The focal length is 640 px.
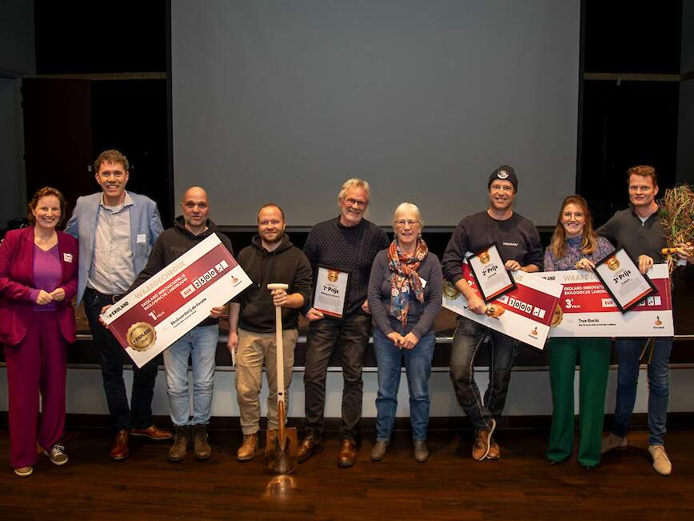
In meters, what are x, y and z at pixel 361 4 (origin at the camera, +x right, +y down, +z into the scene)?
(0.15, -2.51, 6.27)

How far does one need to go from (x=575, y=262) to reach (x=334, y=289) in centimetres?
124

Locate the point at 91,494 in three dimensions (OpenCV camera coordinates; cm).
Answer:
(-121, 111, 303)

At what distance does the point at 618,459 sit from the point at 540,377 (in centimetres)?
63

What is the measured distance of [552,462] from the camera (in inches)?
131

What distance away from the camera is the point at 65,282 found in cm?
325

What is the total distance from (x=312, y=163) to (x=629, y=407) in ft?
13.4

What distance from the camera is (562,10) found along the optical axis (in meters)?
6.23

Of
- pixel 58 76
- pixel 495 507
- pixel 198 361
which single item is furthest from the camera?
pixel 58 76

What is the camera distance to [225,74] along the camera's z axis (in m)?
6.44

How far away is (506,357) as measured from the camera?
3370 millimetres

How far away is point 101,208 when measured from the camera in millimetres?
3377

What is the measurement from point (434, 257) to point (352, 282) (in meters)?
0.45

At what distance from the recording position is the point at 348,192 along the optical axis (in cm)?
323

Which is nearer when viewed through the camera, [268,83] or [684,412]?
[684,412]

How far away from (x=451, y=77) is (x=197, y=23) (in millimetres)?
2585

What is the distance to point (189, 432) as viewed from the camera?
11.4ft

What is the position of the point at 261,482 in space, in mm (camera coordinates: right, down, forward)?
(-420, 1087, 3131)

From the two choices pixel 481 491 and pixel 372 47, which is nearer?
pixel 481 491

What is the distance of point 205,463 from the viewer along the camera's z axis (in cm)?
336

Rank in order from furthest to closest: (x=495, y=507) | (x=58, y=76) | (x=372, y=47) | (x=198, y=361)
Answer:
1. (x=58, y=76)
2. (x=372, y=47)
3. (x=198, y=361)
4. (x=495, y=507)

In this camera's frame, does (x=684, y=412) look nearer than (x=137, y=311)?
No

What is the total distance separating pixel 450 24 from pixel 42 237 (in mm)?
4541
